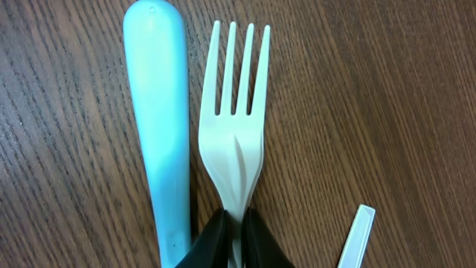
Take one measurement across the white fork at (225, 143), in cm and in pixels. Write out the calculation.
Actual size: about 2.6 cm
Endpoints: (198, 142), (262, 146)
Size in the image = sqrt((262 - 198)^2 + (146 - 142)^2) = 64 px
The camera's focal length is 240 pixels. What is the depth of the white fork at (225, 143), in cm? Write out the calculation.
Distance = focal length * actual size / size in the image = 240 * 2.6 / 64 = 9.8 cm
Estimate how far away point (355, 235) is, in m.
0.112
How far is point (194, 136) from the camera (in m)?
0.095
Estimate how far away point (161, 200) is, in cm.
8.9
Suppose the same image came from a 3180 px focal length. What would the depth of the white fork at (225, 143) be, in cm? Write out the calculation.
Distance = focal length * actual size / size in the image = 3180 * 2.6 / 64 = 129.2 cm
